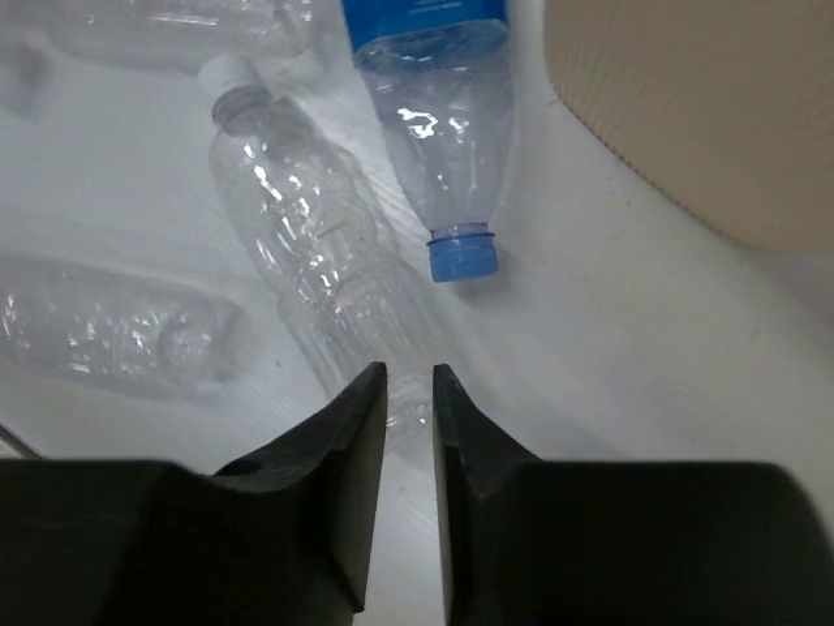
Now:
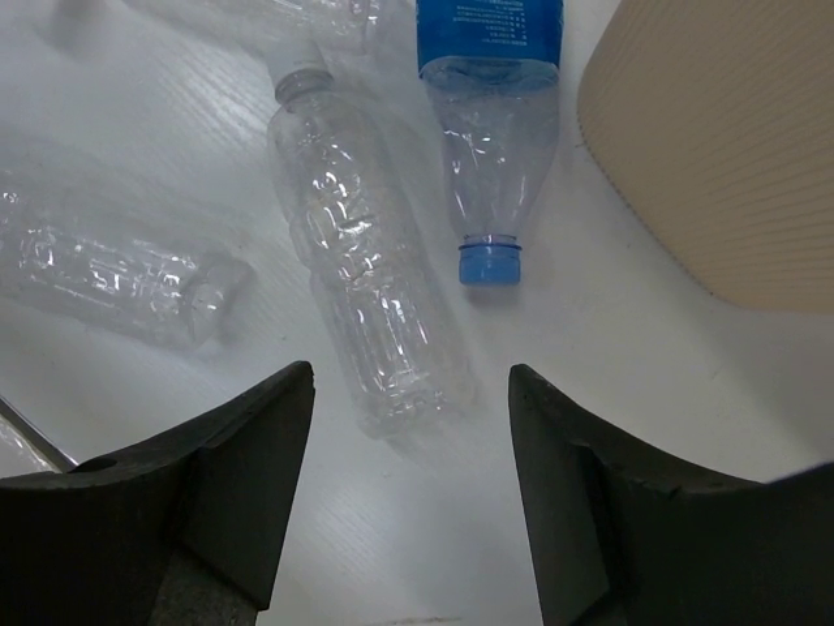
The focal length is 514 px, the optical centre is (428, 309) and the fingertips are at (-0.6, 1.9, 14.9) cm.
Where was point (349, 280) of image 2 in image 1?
[312, 301]
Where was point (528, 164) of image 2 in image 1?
[487, 138]
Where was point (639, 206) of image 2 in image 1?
[631, 157]
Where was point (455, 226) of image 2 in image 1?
[422, 221]
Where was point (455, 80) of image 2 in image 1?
[388, 63]
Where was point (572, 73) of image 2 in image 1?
[533, 21]
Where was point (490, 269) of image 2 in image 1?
[462, 263]
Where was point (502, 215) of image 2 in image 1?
[464, 202]
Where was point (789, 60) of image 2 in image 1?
out of view
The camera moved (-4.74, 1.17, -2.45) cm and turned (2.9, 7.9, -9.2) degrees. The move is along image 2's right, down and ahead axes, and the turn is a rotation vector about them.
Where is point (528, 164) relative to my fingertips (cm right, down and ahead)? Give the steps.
Same point in image 1: (487, 138)
Lens distortion: small
Corrected for the turn = (487, 138) rotated by (-2.9, -7.9, 9.2) degrees = (440, 174)
Disparity in x = 440 - 528 = -88 px
Pixels from centre = 440 - 428 = 12 px
Depth = (focal length · move right - pixels from centre · move ahead) / disparity = (514 · (-4.74) - 12 · (-2.45)) / (-88) = (-2436.36 - (-29.4)) / (-88) = -2406.96 / (-88) = 27.4 cm
Right of the camera = (x - centre x) · depth / focal length = (528 - 428) · 27.4 / 514 = 5.3 cm
Down from the camera = (y - centre y) · depth / focal length = (164 - 309) · 27.4 / 514 = -7.7 cm
Offset = (right, down, depth) - fingertips = (5.3, -7.7, 27.4) - (-0.6, 1.9, 14.9) = (5.9, -9.6, 12.5) cm
Would closing now pinch that exact spot? no
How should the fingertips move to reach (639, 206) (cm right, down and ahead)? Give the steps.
Same point in image 1: (631, 157)
Lens distortion: small
Corrected for the turn = (631, 157) rotated by (-2.9, -7.9, 9.2) degrees = (569, 218)
Disparity in x = 569 - 639 = -70 px
Pixels from centre = 569 - 428 = 141 px
Depth = (focal length · move right - pixels from centre · move ahead) / disparity = (514 · (-4.74) - 141 · (-2.45)) / (-70) = (-2436.36 - (-345.45)) / (-70) = -2090.91 / (-70) = 29.9 cm
Right of the camera = (x - centre x) · depth / focal length = (639 - 428) · 29.9 / 514 = 12.3 cm
Down from the camera = (y - centre y) · depth / focal length = (206 - 309) · 29.9 / 514 = -6.0 cm
Offset = (right, down, depth) - fingertips = (12.3, -6.0, 29.9) - (-0.6, 1.9, 14.9) = (12.9, -7.9, 15.0) cm
Would closing now pinch that exact spot? no
